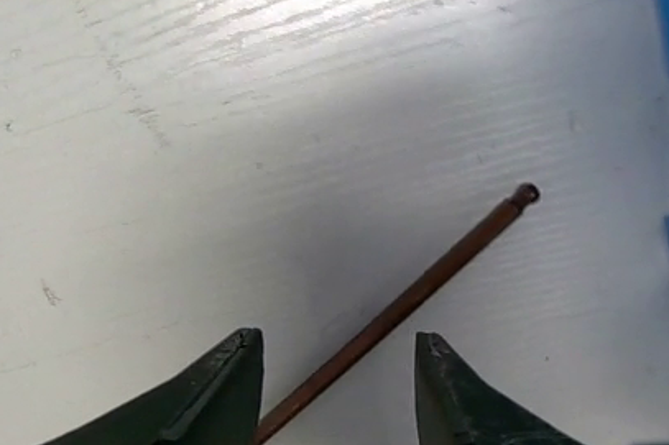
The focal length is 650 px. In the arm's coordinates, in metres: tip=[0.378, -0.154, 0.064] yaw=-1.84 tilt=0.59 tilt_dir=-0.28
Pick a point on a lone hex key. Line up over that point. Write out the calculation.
Lone hex key: at (421, 289)
Where the gripper would land: (342, 280)
Gap right in the picture ≈ 0.024 m
Gap up in the picture ≈ -0.002 m
Picture right, in the arm's axes = (cos(yaw), sin(yaw)) = (cos(-1.84), sin(-1.84)) = (-0.266, -0.964)
Picture up, in the arm's axes = (-sin(yaw), cos(yaw)) = (0.964, -0.266)
Move = gap right · picture right + gap up · picture up = 0.024 · (-0.266, -0.964) + (-0.002) · (0.964, -0.266) = (-0.008, -0.023) m
Goal = tip + move = (0.378, -0.154) + (-0.008, -0.023) = (0.370, -0.177) m
Distance to move = √((-0.008)² + (-0.023)²) = 0.024 m
Lined up to begin with (within 0.02 m)? 0.024 ≥ 0.02, so no
